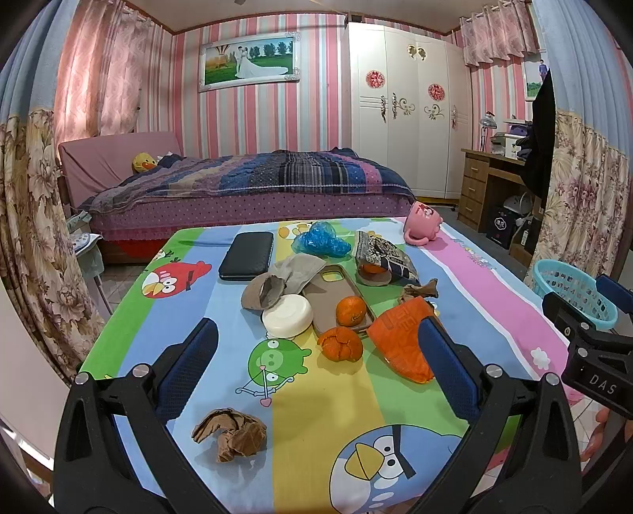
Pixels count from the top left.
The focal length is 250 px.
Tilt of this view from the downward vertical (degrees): 61 deg
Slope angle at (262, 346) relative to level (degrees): 0 deg
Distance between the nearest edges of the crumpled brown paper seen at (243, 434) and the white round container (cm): 11.5 cm
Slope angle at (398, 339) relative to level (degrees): 59 deg
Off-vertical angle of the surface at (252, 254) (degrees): 89 deg
